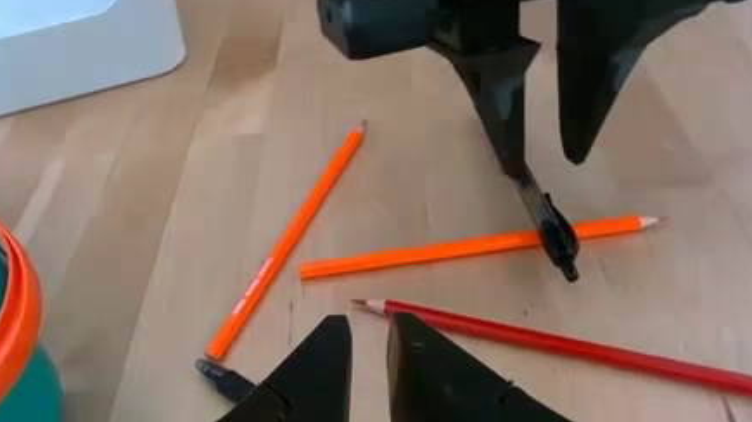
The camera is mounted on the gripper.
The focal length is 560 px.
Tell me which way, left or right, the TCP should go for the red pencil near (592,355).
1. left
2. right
2
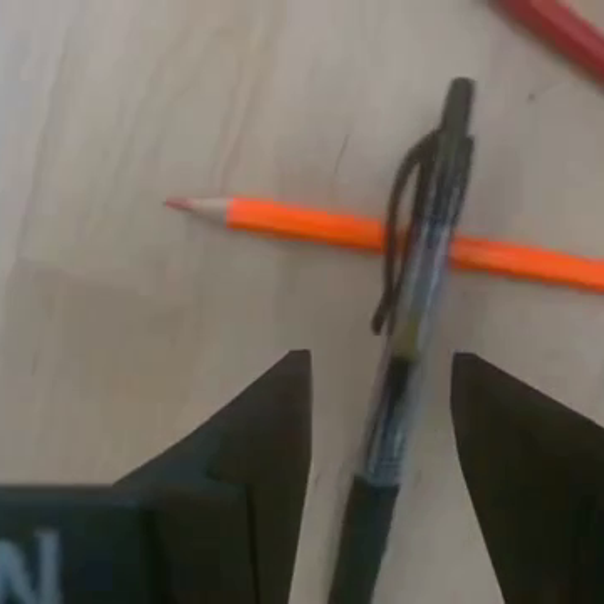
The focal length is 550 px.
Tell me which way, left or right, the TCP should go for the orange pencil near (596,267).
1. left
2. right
2
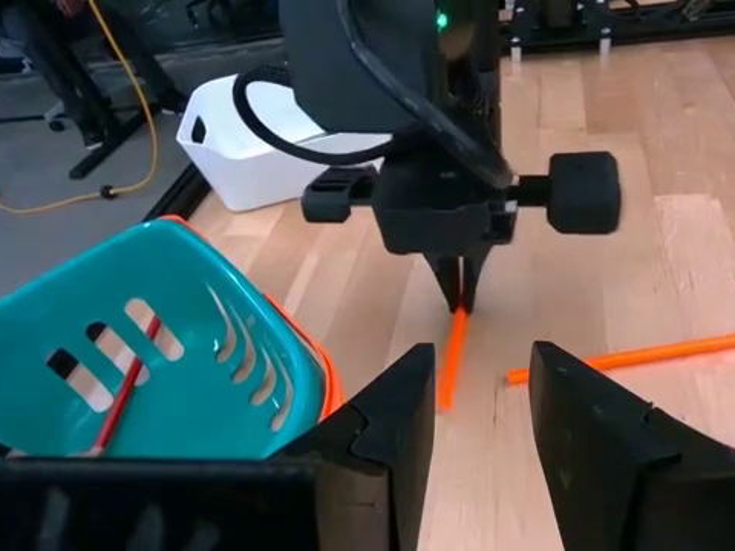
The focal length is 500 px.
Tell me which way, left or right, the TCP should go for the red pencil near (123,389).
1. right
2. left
2
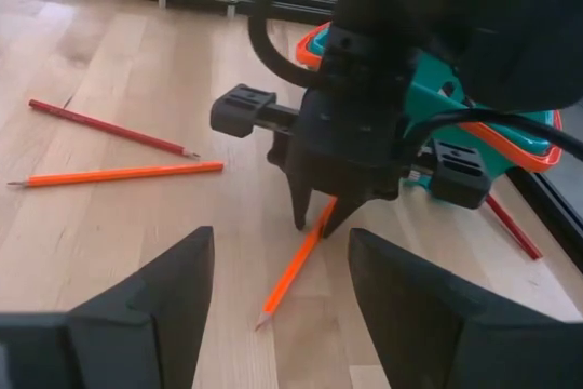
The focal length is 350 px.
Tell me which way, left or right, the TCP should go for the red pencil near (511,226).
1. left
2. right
2
